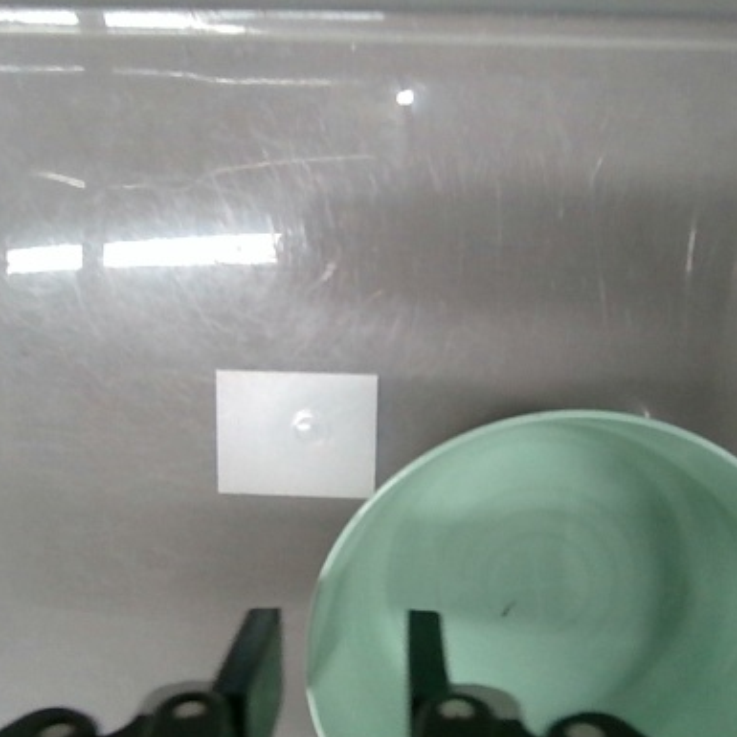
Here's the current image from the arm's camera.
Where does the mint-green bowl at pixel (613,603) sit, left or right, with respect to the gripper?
right
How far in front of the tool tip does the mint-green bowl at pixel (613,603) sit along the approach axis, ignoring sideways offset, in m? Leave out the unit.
0.050
